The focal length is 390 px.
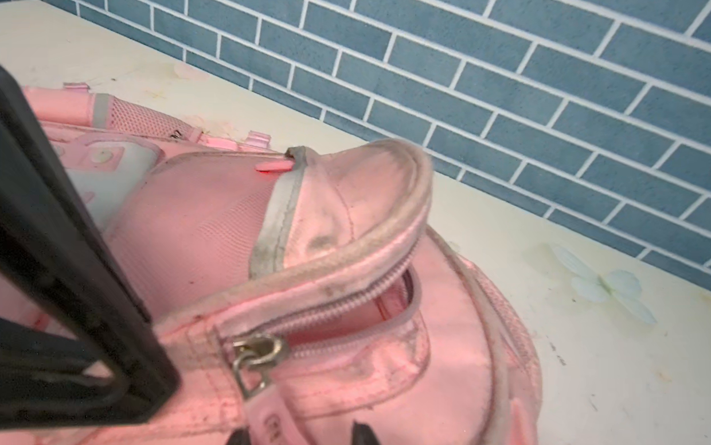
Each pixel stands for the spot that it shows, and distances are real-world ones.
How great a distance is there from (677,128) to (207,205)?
538mm

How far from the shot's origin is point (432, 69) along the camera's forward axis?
0.525 m

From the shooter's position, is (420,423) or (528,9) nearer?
(420,423)

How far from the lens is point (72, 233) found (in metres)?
0.067

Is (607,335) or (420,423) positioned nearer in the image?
(420,423)

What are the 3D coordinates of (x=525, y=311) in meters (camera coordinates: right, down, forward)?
(0.156, 0.079, 0.399)

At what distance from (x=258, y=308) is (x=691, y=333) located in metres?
0.533

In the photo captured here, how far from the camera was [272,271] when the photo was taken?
0.310 ft

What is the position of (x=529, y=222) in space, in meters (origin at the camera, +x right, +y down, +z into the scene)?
(0.214, 0.000, 0.534)

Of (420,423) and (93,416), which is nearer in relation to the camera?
(93,416)

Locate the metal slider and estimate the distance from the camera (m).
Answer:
(261, 349), 0.096 m

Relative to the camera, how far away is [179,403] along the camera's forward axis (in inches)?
3.71

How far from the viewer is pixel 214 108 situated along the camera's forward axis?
0.489 m

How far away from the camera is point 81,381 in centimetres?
8.2

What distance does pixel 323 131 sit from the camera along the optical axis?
53.8cm

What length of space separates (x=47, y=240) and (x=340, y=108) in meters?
0.550

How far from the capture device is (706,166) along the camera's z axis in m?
0.513

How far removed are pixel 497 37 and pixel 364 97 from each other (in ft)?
0.574
